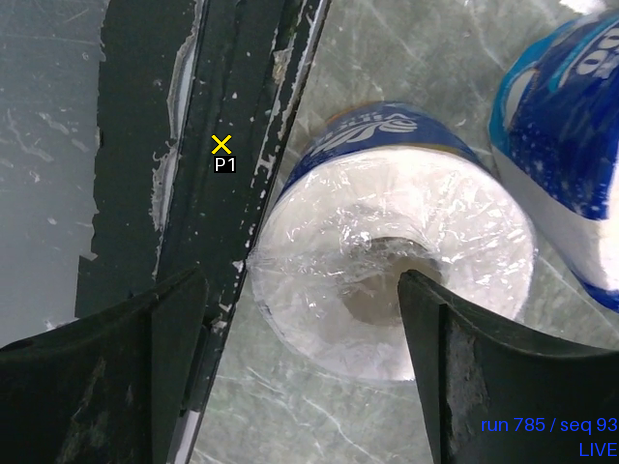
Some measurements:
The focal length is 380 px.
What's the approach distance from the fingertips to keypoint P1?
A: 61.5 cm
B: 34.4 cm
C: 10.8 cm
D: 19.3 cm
C
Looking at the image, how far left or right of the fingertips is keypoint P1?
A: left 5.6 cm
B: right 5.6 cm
A
